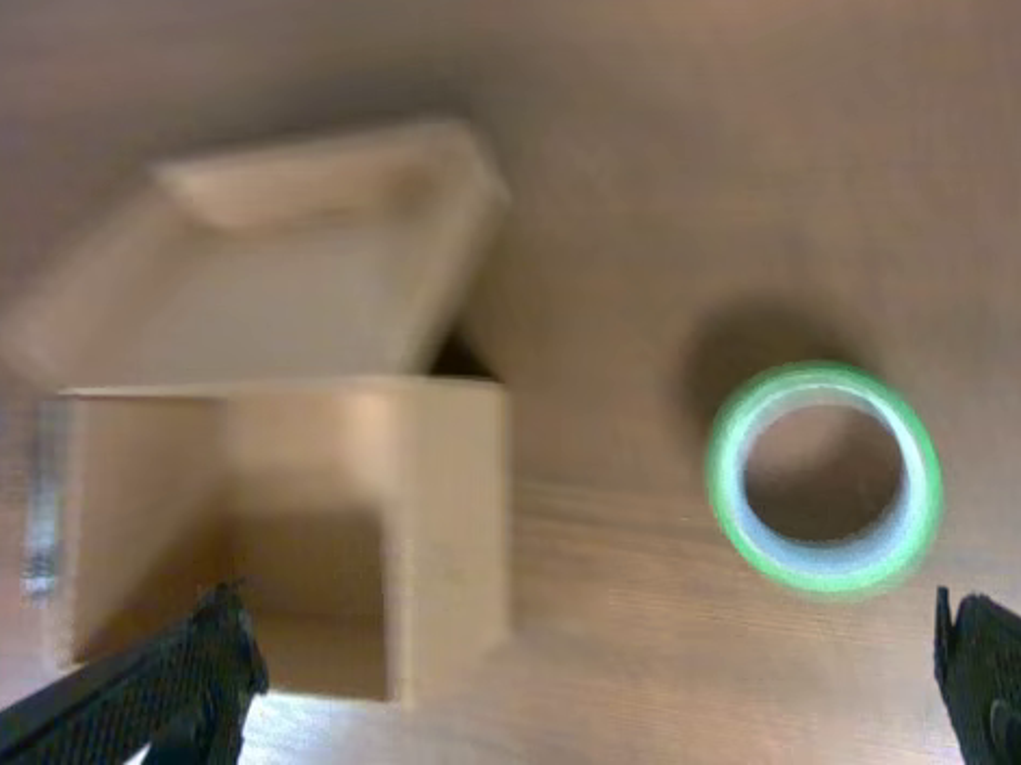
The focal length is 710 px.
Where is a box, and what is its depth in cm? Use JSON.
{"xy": [289, 464], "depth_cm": 42.6}
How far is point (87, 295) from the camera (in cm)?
35.3
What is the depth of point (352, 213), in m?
0.421
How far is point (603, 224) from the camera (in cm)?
37.9
